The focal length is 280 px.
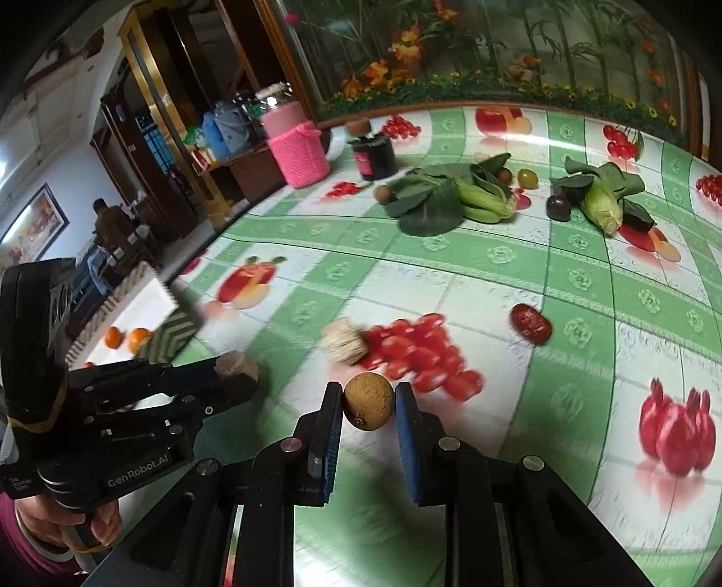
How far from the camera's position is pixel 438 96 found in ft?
2.72

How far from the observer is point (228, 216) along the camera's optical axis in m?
1.75

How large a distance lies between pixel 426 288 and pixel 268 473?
16.5 centimetres

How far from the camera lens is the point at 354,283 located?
22.4cm

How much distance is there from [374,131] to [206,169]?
1.70 meters

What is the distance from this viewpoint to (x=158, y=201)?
2593 millimetres

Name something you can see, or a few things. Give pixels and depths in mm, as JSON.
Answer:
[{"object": "dark plum", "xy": [558, 208], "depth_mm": 199}, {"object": "small tan round fruit", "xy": [368, 400], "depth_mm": 111}]

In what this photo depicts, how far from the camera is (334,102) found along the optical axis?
1.05 meters

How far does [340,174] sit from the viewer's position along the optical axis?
0.42 m

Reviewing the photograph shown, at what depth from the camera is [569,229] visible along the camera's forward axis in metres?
0.20

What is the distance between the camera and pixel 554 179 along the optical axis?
0.729 feet

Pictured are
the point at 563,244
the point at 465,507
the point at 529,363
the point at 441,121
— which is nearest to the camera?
the point at 465,507

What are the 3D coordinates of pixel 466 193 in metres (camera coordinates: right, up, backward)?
(0.092, 0.115, -0.219)

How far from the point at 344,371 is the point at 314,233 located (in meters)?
0.19

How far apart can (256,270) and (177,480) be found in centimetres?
22.4

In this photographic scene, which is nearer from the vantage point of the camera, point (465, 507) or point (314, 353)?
point (465, 507)

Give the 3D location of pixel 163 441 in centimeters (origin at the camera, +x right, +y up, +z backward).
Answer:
(-8.5, -5.2, -8.8)

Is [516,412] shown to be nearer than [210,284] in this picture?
Yes
